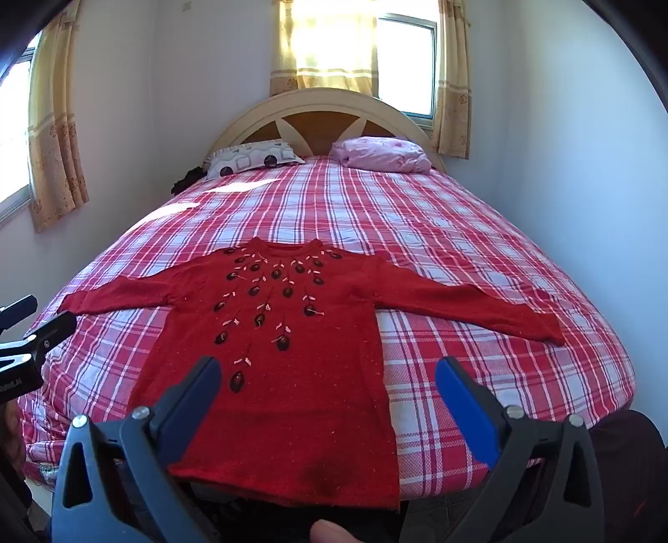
<question>is the sweater at pixel (284,334) nearer to camera compared to the spot at pixel (365,489)
Write 1 for yes and 0 for no.</question>
<answer>0</answer>
<question>Looking at this photo, what's the depth of the spot at pixel (494,196)?</question>
<answer>185.1 cm</answer>
<question>Which one is farther, camera-wise: the spot at pixel (306,158) or the spot at pixel (529,347)?</question>
<answer>the spot at pixel (306,158)</answer>
